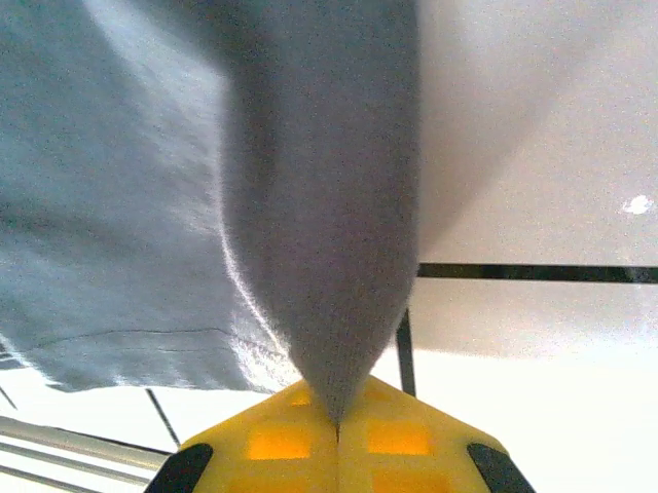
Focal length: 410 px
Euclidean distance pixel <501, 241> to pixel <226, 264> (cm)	6.5
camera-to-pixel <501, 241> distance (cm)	8.3
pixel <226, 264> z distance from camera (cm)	10.4
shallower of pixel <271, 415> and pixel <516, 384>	pixel <271, 415>
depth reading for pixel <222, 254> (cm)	10.2
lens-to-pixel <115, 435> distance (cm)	18.7
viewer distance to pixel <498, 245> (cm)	8.4
